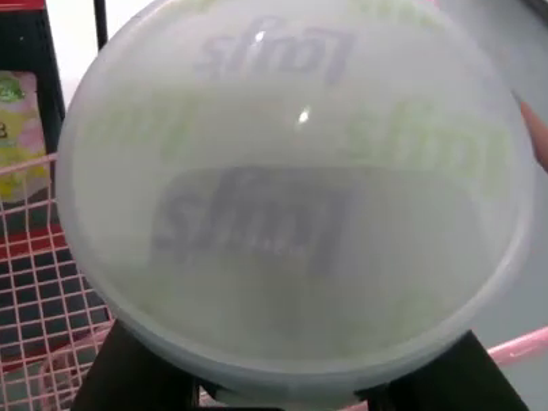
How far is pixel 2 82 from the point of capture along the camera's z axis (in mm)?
553

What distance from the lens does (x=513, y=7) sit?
2.657m

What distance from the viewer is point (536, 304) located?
149.8cm

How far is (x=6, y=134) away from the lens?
583mm

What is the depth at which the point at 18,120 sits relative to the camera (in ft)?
1.887

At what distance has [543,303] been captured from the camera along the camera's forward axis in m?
1.512

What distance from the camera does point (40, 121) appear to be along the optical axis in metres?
0.596

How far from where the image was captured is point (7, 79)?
55.5 centimetres

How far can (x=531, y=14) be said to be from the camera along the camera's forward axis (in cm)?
265.8
